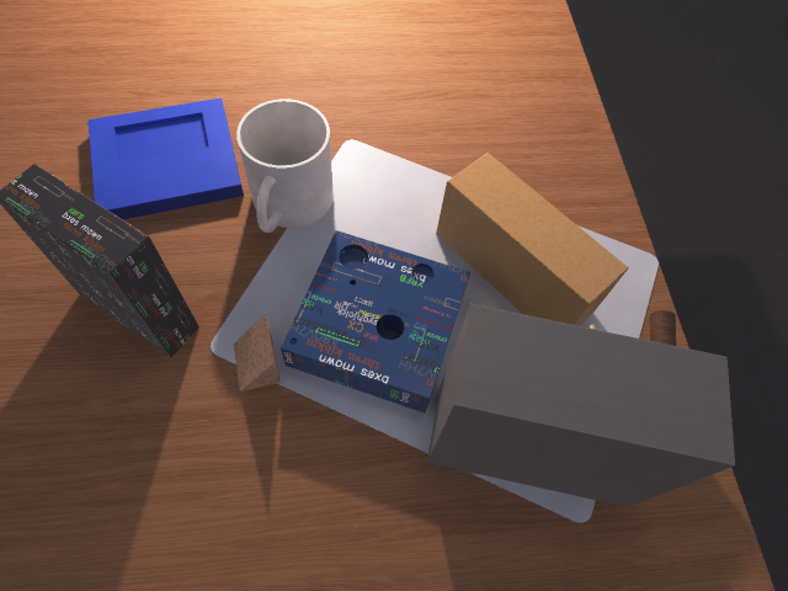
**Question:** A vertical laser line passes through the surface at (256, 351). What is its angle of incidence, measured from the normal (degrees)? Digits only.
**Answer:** 54

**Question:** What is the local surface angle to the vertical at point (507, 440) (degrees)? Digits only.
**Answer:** 0

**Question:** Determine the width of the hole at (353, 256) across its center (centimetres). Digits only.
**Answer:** 2.9

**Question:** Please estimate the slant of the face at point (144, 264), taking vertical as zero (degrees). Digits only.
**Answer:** 0

